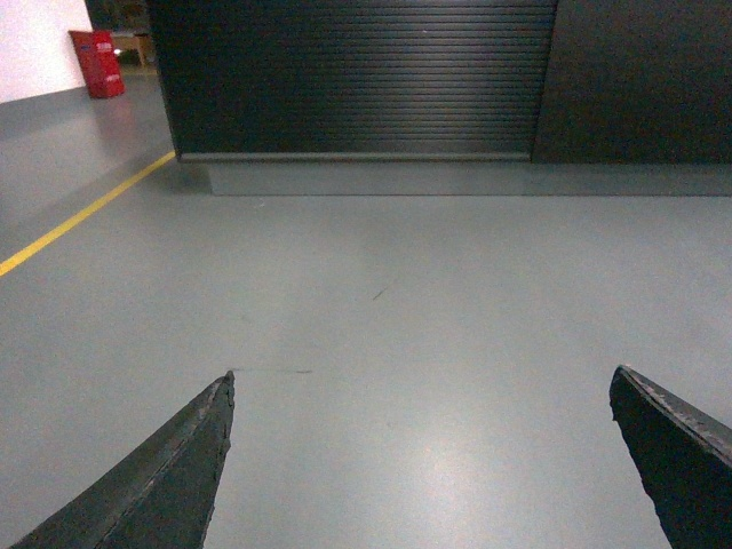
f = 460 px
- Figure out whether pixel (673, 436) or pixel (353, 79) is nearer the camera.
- Of pixel (353, 79) and pixel (673, 436), the camera is closer to pixel (673, 436).
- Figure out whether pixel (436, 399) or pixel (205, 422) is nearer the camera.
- Of pixel (205, 422) and pixel (436, 399), the camera is closer to pixel (205, 422).
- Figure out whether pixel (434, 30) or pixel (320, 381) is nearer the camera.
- Of pixel (320, 381) and pixel (434, 30), the camera is closer to pixel (320, 381).
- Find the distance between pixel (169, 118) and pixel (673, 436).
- Pixel (673, 436) lies at a distance from pixel (169, 118) of about 71.1 inches.
